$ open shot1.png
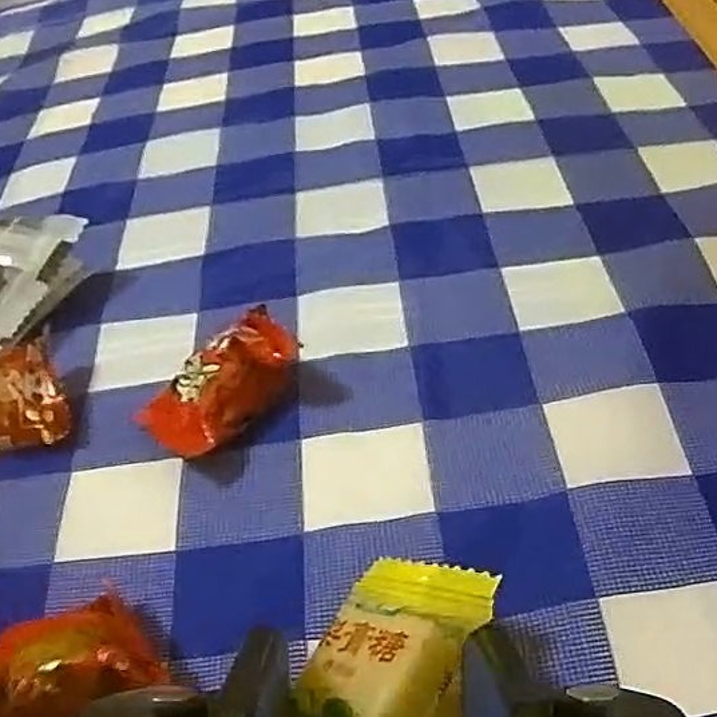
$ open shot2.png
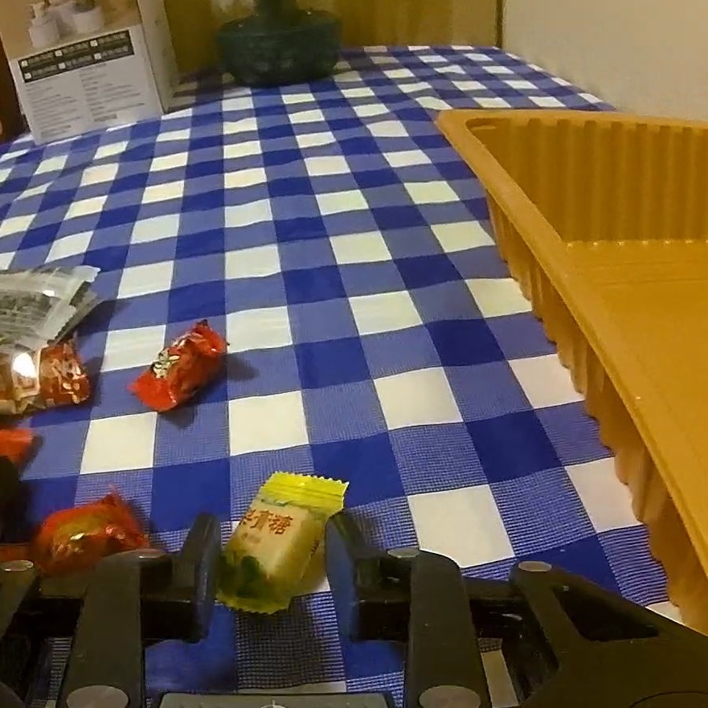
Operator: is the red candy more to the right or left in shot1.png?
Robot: left
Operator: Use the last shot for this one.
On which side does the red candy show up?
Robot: left
